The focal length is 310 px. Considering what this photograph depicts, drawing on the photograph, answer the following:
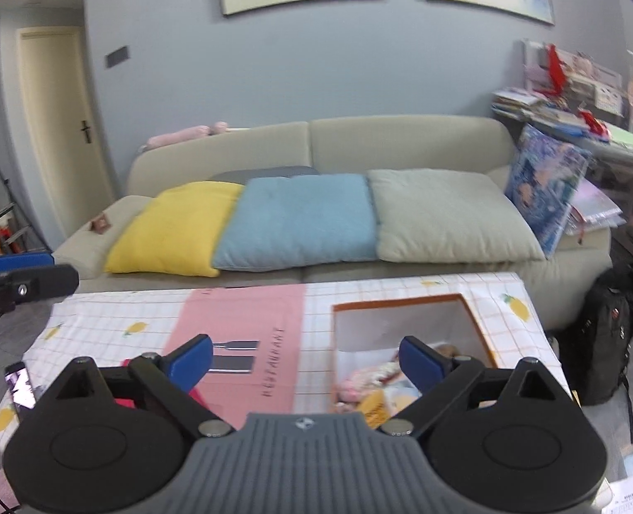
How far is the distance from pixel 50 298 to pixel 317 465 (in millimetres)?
169

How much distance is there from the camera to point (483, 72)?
122.7 cm

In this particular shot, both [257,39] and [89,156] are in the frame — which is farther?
[89,156]

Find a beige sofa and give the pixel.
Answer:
[395, 139]

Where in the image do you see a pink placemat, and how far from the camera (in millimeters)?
[246, 330], 620 millimeters

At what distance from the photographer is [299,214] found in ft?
2.67

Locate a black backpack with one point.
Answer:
[602, 338]

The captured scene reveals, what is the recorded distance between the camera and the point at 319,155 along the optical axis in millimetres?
1323

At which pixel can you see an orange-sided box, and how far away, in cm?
(422, 321), 50.2 cm

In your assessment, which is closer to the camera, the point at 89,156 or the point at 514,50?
the point at 514,50

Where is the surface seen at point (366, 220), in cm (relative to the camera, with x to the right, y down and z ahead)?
(12.7, -9.4, 78.8)

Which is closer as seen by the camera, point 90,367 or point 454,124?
point 90,367

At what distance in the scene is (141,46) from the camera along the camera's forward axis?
47.94 inches

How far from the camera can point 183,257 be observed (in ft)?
2.57

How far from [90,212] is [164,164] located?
6.131 feet

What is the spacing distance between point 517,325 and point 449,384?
0.61m

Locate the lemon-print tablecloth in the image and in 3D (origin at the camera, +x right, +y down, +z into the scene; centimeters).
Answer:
(105, 317), at (-56.9, 16.1, 68.8)

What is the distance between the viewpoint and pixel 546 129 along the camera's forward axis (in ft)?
2.92

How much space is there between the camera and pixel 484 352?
37.6 centimetres

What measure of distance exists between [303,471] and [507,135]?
1610 millimetres

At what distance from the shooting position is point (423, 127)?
126.5 cm

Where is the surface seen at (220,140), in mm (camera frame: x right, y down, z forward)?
(-461, -565, 1385)

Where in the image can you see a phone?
(20, 386)
